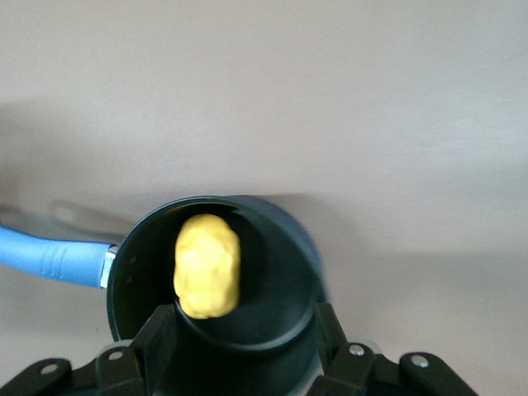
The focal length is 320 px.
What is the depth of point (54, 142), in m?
0.337
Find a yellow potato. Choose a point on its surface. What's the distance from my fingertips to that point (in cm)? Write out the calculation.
Where the fingertips would meet: pixel (245, 315), depth ≈ 16.4 cm
Yellow potato: pixel (208, 245), depth ≈ 25.3 cm
Ahead = object depth − fingertip depth = 25.3 − 16.4 = 8.9 cm
Right of the fingertips ≈ -3.5 cm
Down from the fingertips ≈ -2.3 cm
Total distance = √(ahead² + right² + down²) = √(8.9² + (-3.5)² + (-2.3)²) = 9.8 cm
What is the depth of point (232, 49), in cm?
29.2
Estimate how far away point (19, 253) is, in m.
0.251
